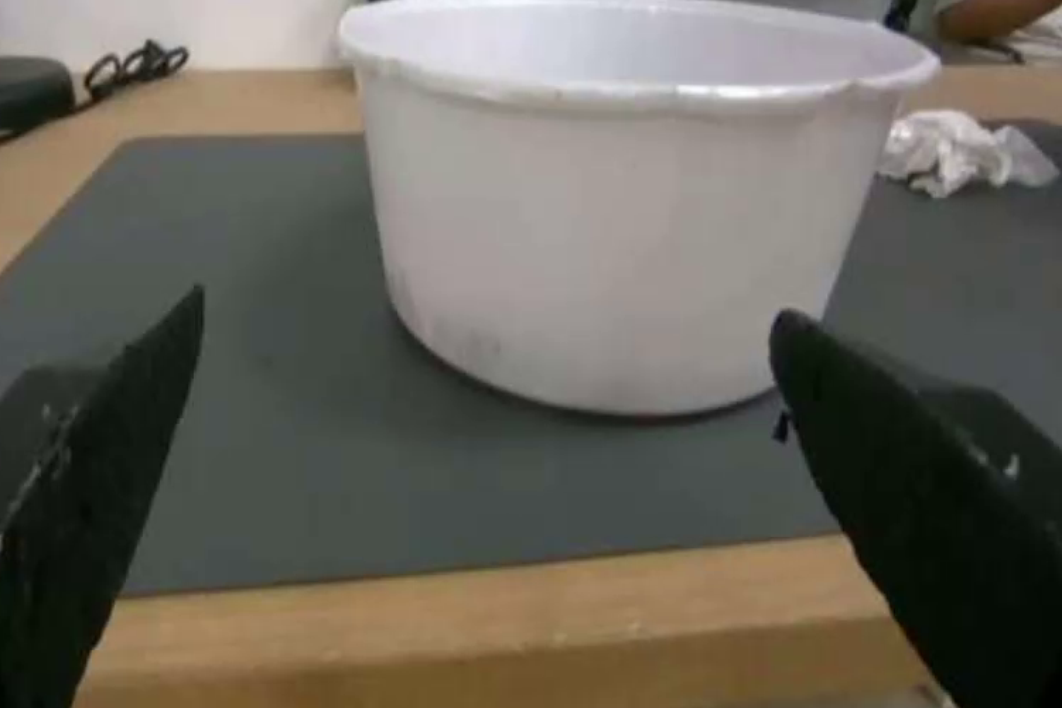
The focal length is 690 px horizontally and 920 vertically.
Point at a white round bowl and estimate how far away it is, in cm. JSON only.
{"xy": [617, 178], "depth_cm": 20.7}
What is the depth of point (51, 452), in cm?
7.9
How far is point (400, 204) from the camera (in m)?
0.256
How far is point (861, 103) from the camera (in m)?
0.211
